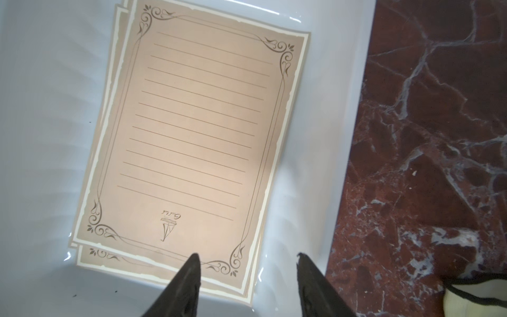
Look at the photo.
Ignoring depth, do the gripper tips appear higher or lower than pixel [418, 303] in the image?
higher

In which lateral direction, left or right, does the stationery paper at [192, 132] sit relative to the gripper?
left

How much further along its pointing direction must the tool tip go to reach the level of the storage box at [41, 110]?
8.3 cm

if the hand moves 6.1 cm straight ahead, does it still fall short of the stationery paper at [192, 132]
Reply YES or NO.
YES

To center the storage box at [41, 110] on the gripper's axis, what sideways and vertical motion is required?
17.1 cm to the left; 5.6 cm up

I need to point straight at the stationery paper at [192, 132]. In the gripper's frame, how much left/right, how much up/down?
5.9 cm to the left; 2.9 cm up

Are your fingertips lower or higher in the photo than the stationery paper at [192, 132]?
lower

